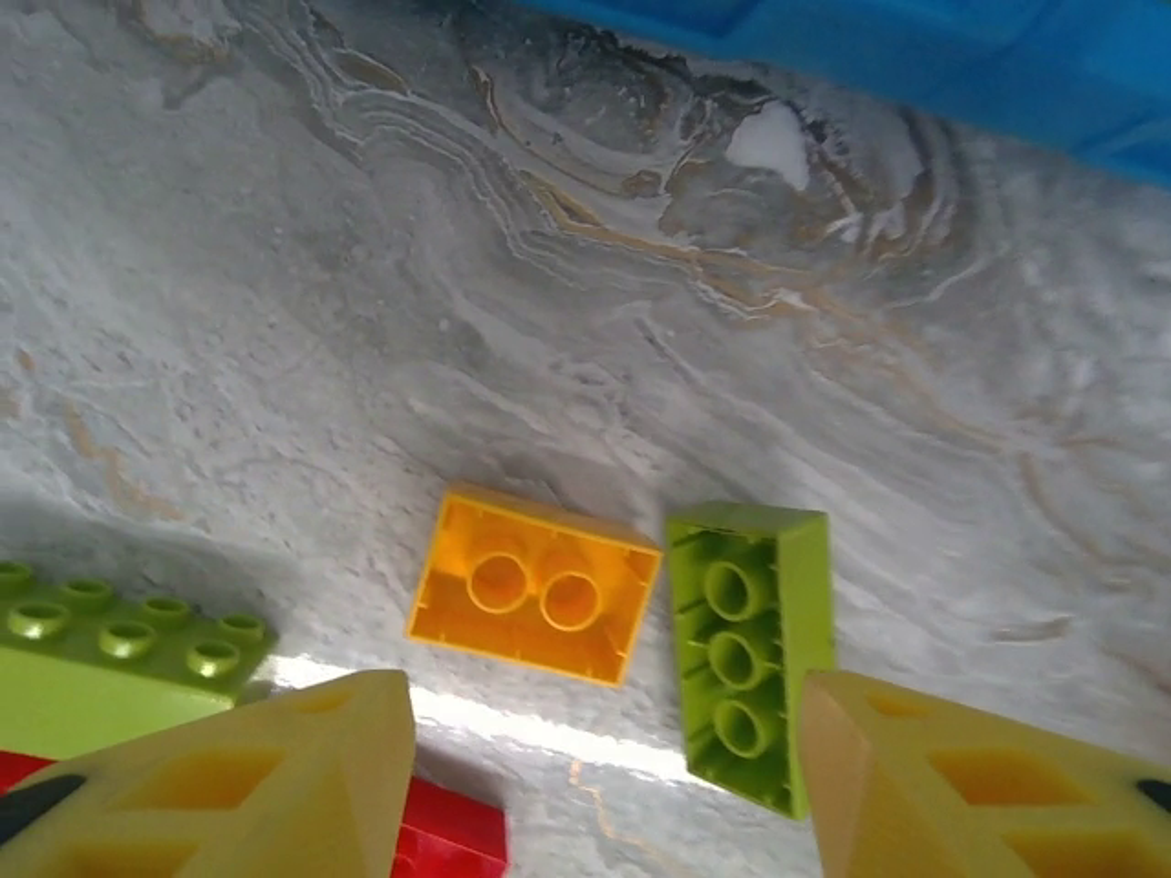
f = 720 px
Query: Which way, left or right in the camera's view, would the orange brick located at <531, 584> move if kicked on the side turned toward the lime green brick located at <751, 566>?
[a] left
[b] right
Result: a
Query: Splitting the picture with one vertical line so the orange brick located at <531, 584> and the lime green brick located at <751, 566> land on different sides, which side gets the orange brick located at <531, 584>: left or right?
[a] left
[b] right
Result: a
